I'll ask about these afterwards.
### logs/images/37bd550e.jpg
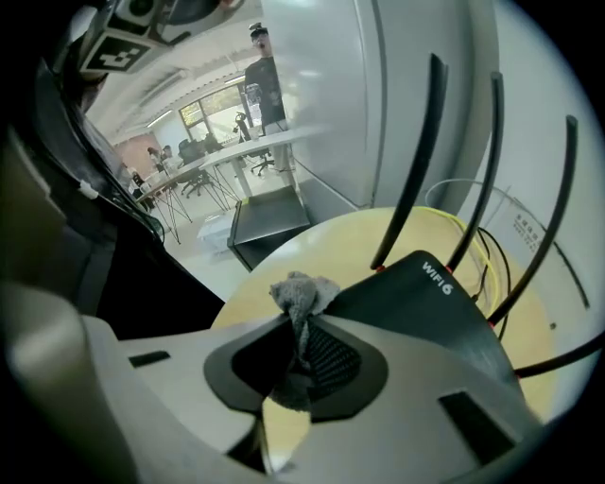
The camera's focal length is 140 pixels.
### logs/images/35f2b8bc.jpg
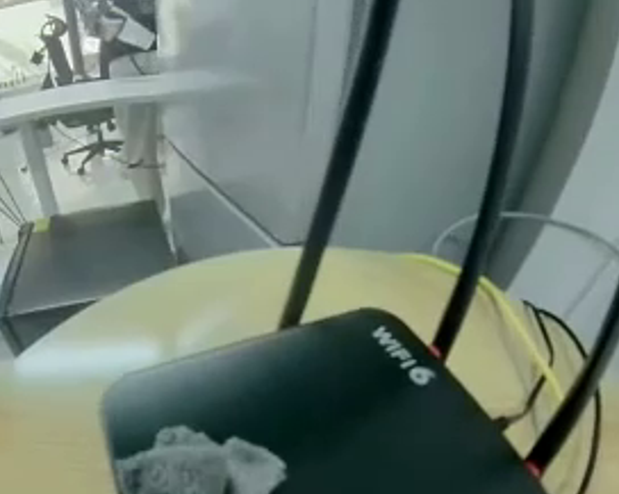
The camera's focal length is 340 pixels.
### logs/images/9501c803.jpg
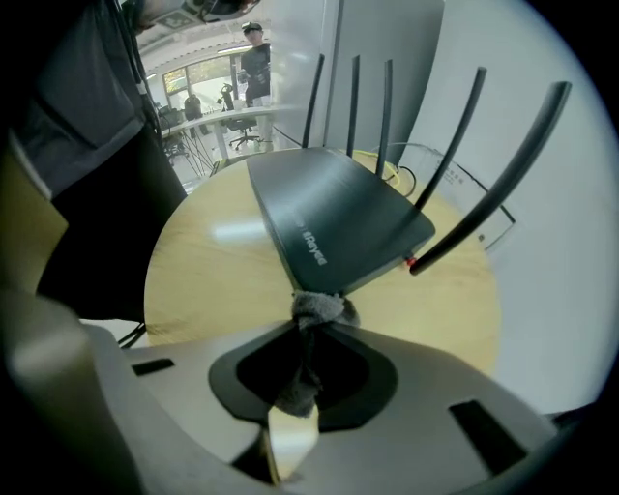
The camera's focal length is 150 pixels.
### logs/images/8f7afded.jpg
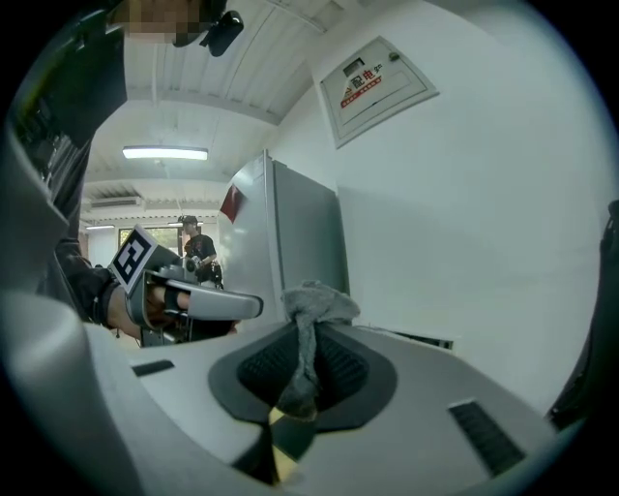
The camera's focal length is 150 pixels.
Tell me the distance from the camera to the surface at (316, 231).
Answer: 71.4 centimeters
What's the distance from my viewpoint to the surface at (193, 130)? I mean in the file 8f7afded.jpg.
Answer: 144.6 centimeters
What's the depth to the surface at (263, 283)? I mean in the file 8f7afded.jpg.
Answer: 50.2 centimeters
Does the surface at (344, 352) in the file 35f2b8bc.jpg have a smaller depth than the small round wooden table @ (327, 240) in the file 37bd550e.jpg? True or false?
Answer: True
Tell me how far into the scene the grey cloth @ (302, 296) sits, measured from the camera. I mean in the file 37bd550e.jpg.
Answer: 10.2 centimeters
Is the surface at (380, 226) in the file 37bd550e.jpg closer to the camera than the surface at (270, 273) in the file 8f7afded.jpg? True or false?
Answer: True
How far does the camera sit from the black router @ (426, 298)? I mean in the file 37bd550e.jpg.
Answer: 10.4 centimeters
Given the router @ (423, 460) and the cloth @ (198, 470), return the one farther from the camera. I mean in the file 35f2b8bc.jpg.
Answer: The router
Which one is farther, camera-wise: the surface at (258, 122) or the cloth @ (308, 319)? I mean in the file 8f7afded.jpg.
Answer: The surface at (258, 122)
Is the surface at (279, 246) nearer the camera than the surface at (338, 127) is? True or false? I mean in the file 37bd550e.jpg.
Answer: False
